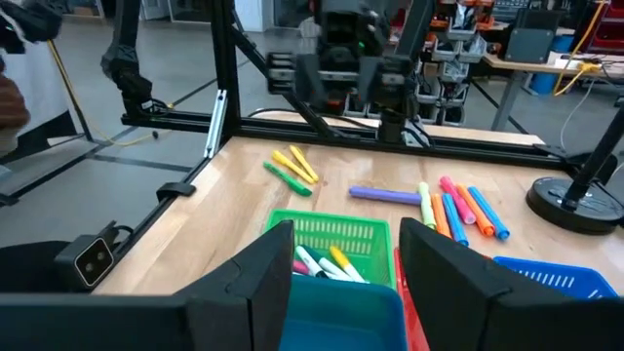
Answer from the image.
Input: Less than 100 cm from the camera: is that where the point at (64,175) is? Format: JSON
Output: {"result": false}
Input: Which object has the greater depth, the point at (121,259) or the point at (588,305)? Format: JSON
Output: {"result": "point at (121,259)"}
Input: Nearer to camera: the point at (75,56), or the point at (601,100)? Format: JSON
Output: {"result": "point at (601,100)"}
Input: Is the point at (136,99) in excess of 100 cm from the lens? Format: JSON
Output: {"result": false}
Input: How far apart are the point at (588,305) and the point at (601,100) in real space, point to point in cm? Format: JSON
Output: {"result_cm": 470}
